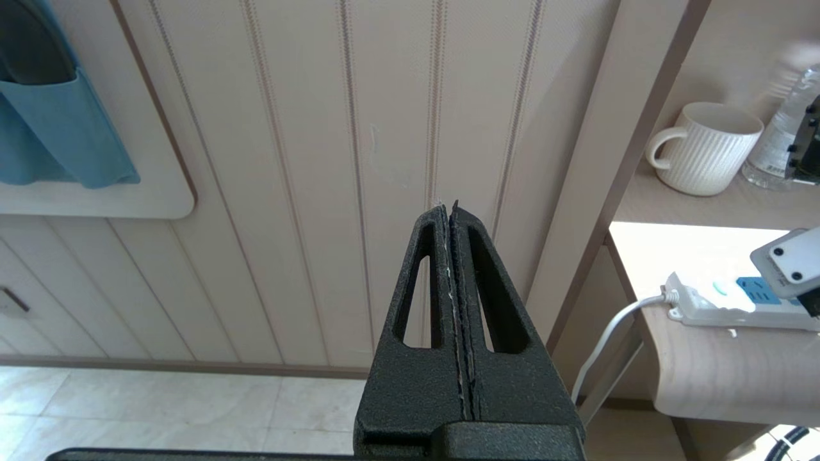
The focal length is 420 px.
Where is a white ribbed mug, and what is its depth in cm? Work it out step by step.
Pixel: (713, 135)
Edges: (673, 188), (724, 105)
Span in the image = sqrt((724 - 673)^2 + (188 - 105)^2) = 97 px
Physical span: about 11.7 cm
Depth = focal length * physical span / span in the image = 420 * 11.7 / 97 = 50.7 cm
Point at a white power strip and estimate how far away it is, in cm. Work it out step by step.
Pixel: (715, 305)
Edges: (741, 326), (743, 277)
Span in the image = sqrt((743 - 741)^2 + (326 - 277)^2) = 49 px
Physical span: about 4.5 cm
Depth = focal length * physical span / span in the image = 420 * 4.5 / 49 = 38.6 cm
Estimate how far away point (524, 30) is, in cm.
50.1
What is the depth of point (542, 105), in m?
0.562
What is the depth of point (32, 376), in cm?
102.7
